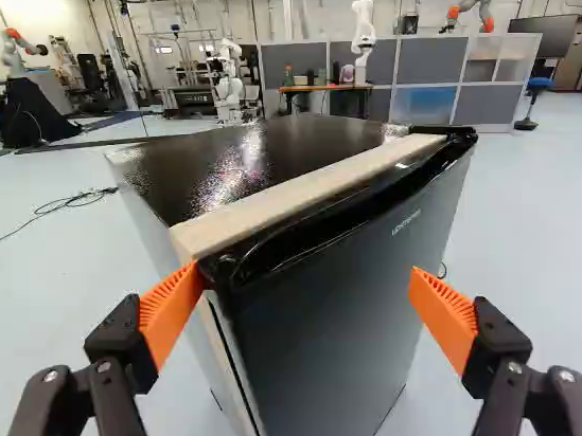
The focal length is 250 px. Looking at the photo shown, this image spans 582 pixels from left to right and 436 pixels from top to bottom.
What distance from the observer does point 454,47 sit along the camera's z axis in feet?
9.792

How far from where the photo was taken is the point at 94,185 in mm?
2581

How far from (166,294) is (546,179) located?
3.055 m

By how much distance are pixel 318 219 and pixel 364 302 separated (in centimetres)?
15.1

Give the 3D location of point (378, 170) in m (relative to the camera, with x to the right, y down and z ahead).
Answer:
(0.105, -0.056, 0.294)

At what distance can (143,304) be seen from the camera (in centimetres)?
14.2

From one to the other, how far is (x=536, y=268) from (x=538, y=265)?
0.110 feet

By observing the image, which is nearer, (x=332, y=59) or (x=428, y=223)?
(x=428, y=223)

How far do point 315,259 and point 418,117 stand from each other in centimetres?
397.8

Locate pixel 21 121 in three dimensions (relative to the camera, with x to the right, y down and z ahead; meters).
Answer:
(-4.233, -1.530, 4.175)

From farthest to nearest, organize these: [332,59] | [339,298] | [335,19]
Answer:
[335,19] → [332,59] → [339,298]

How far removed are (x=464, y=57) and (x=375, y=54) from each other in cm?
115.6

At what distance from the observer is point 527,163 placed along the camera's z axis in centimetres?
237.6

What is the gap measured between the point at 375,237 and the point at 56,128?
6.160 meters

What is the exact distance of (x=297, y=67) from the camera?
10.223ft

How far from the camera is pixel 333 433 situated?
420mm

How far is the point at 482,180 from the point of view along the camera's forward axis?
6.944 ft

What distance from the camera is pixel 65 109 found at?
6.436 metres

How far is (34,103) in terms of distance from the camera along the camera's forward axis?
13.885ft

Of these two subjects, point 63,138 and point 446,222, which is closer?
point 446,222

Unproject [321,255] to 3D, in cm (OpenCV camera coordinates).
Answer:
(2.7, 3.3, 21.8)

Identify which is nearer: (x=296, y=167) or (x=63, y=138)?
(x=296, y=167)

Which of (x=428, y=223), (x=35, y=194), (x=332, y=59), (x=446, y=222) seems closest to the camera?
(x=428, y=223)
